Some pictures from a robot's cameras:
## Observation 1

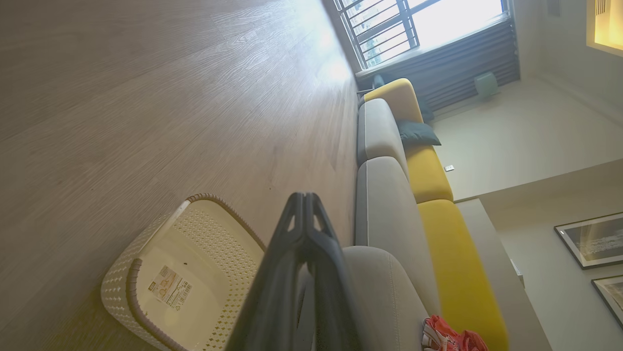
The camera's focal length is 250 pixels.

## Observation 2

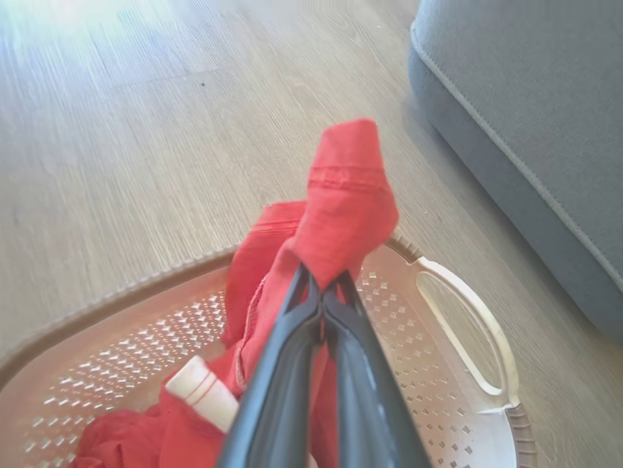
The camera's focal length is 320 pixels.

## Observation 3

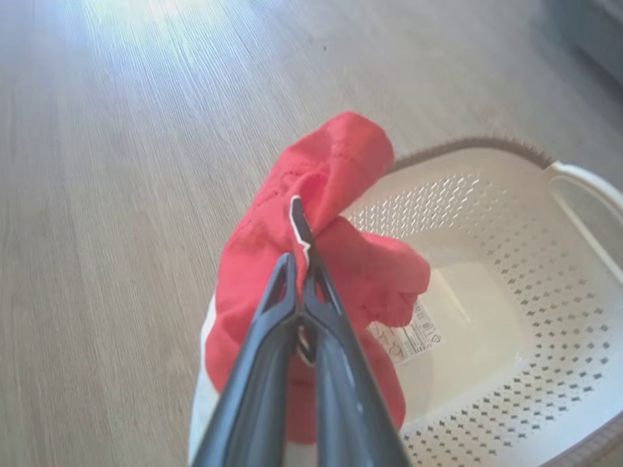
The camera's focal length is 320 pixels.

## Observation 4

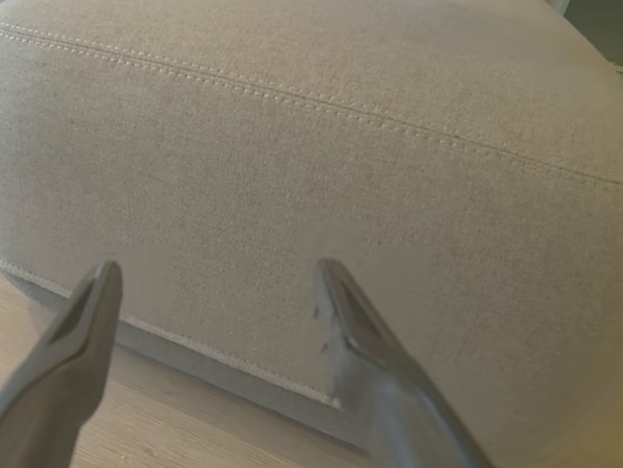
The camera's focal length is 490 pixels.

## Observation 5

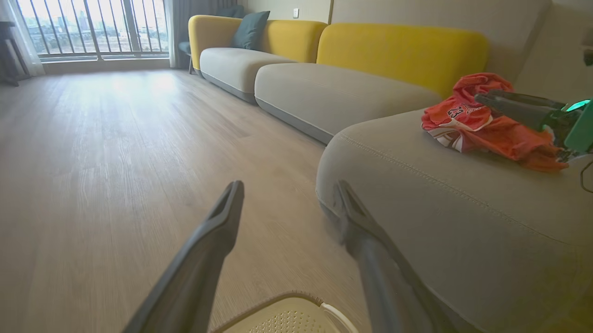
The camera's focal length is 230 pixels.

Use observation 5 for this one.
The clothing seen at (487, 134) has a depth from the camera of 46 cm.
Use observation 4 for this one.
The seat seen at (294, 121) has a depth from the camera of 30 cm.
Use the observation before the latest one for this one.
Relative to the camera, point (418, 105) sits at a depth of 30 cm.
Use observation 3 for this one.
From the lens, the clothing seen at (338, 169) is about 11 cm away.
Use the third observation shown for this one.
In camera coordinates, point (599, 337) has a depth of 24 cm.
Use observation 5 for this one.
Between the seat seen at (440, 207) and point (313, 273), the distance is 37 cm.
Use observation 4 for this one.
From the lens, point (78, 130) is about 33 cm away.
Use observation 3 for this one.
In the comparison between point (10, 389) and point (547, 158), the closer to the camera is point (547, 158).
